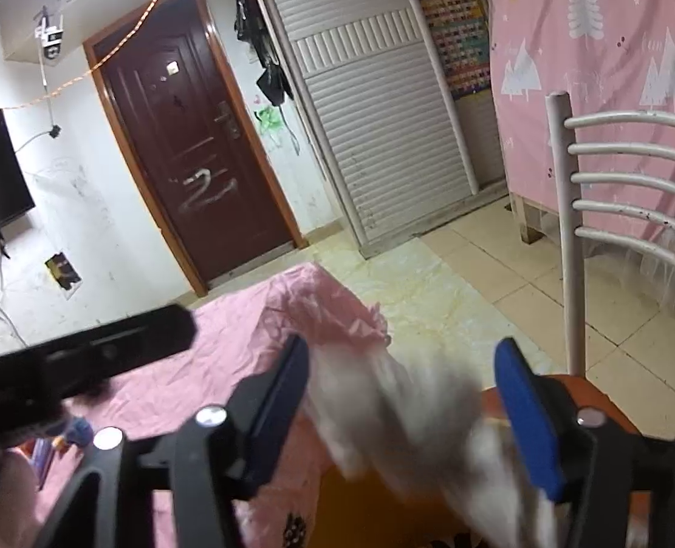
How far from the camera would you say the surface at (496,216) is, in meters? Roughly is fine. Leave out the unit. 1.89
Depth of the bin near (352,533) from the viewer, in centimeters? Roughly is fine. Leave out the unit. 32
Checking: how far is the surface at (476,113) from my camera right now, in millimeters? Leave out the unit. 1879
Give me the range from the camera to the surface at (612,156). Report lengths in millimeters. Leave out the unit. 861
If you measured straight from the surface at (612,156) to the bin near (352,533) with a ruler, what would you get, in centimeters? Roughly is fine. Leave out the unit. 116
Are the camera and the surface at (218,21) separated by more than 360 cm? no
